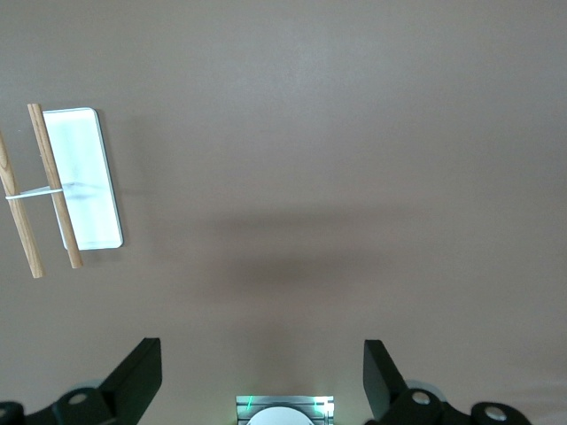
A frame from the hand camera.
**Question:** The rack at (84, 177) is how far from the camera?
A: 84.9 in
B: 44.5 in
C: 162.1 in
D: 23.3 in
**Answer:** D

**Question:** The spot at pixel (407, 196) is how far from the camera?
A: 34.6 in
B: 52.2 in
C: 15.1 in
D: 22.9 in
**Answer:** D

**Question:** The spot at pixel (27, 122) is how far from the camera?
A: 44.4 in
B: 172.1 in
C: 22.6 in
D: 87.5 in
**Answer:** C

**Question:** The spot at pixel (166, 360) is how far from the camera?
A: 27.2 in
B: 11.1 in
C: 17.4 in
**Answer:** A

